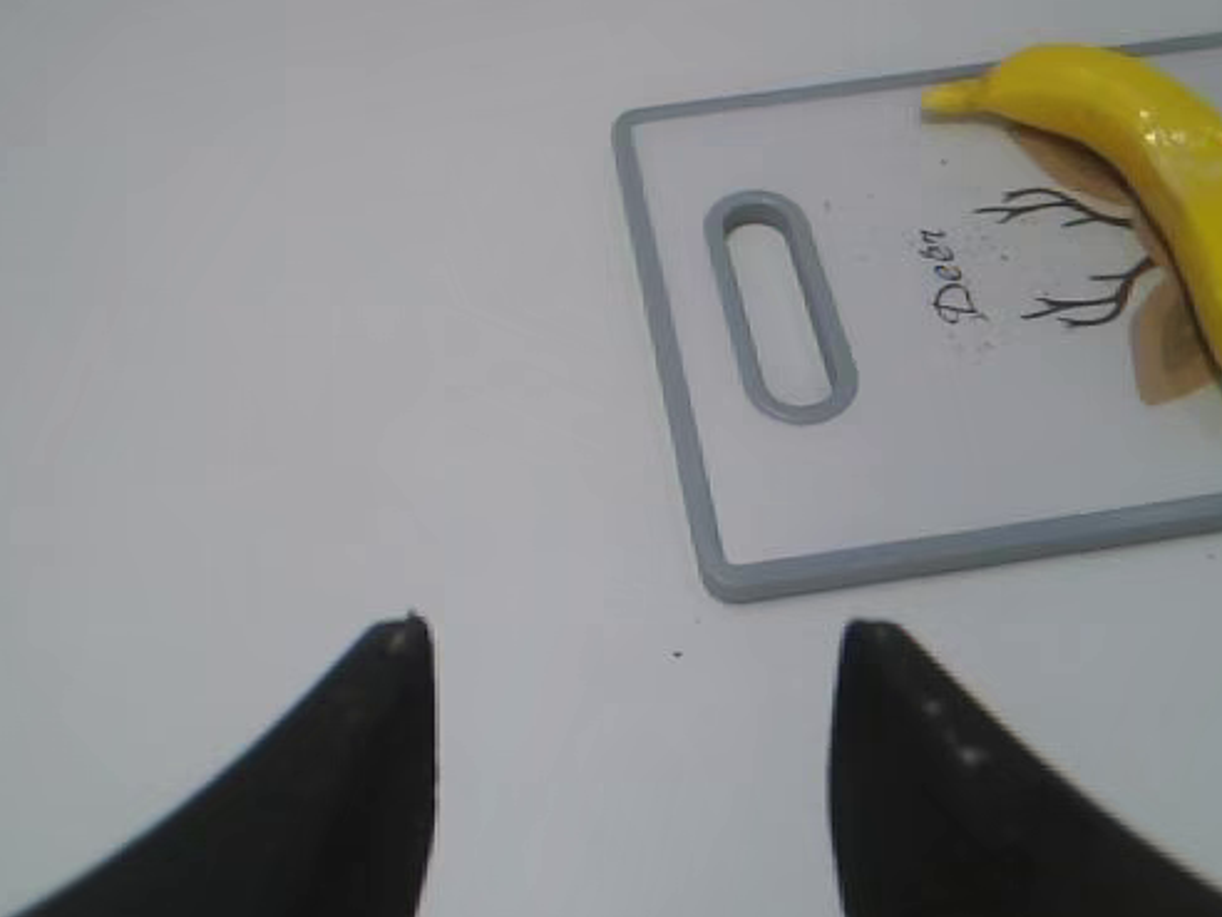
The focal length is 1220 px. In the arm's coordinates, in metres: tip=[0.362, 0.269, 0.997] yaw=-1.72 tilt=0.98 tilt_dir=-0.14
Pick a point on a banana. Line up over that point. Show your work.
Banana: pixel (1153, 127)
Where the gripper would land: below the picture
Gap right in the picture ~ 0.195 m
Gap up in the picture ~ 0.304 m
Picture right, in the arm's axes = (cos(yaw), sin(yaw)) = (cos(-1.72), sin(-1.72)) = (-0.149, -0.989)
Picture up, in the arm's axes = (-sin(yaw), cos(yaw)) = (0.989, -0.149)
Move = gap right * picture right + gap up * picture up = 0.195 * (-0.149, -0.989) + 0.304 * (0.989, -0.149) = (0.272, -0.238) m
Goal = tip + move = (0.362, 0.269) + (0.272, -0.238) = (0.634, 0.031) m
Length of the move = sqrt(0.272**2 + (-0.238)**2) = 0.361 m
Already lined up (within 0.02 m)? 0.361 >= 0.02, so no
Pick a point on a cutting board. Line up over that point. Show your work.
Cutting board: pixel (932, 356)
Where the gripper would land: below the picture
Gap right in the picture ~ 0.108 m
Gap up in the picture ~ 0.222 m
Picture right, in the arm's axes = (cos(yaw), sin(yaw)) = (cos(-1.72), sin(-1.72)) = (-0.149, -0.989)
Picture up, in the arm's axes = (-sin(yaw), cos(yaw)) = (0.989, -0.149)
Move = gap right * picture right + gap up * picture up = 0.108 * (-0.149, -0.989) + 0.222 * (0.989, -0.149) = (0.203, -0.140) m
Goal = tip + move = (0.362, 0.269) + (0.203, -0.140) = (0.565, 0.129) m
Length of the move = sqrt(0.203**2 + (-0.140)**2) = 0.247 m
Already lined up (within 0.02 m)? 0.247 >= 0.02, so no
